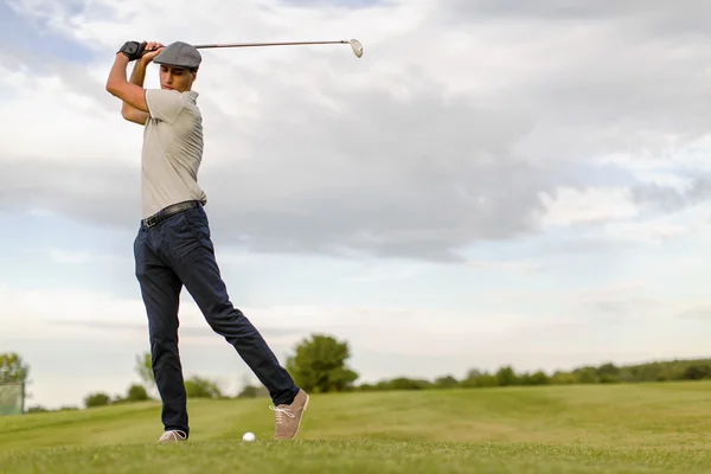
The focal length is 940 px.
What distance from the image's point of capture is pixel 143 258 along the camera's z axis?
7598 millimetres

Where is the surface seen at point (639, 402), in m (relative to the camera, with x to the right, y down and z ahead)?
(6.10, 3.55, 20.11)

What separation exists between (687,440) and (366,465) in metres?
9.74

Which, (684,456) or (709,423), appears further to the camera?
(709,423)

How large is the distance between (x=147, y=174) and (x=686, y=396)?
51.7ft

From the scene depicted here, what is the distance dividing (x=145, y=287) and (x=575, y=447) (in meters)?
4.18

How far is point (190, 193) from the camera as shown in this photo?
7.42 meters

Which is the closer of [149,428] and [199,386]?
[149,428]

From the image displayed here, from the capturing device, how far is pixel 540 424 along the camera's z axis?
60.7 ft

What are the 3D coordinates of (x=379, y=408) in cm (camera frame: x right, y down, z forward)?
(54, 381, 2083)

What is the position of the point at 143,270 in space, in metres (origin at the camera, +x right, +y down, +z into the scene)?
(-1.72, 0.27, 7.61)

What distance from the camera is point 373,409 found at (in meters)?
20.7

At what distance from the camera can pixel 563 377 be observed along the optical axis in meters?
25.6

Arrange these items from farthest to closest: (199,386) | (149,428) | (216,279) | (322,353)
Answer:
(199,386), (322,353), (149,428), (216,279)

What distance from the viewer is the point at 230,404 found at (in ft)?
74.5

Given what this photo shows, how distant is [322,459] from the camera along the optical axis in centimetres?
554

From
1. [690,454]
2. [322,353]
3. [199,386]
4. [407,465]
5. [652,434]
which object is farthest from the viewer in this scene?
[199,386]

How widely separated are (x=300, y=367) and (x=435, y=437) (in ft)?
21.0

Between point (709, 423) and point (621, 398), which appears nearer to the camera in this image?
point (709, 423)

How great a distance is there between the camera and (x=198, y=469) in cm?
514

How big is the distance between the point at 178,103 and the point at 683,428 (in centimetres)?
1131

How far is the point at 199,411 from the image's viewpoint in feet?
70.2

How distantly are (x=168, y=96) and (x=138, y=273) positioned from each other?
1.47 meters
